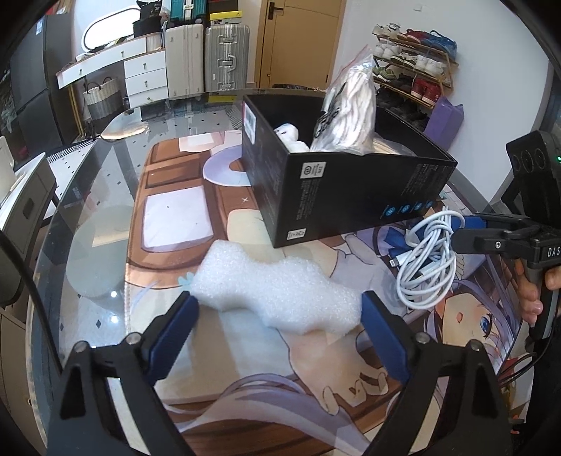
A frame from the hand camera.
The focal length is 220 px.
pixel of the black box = [350, 189]
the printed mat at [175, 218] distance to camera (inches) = 6.3
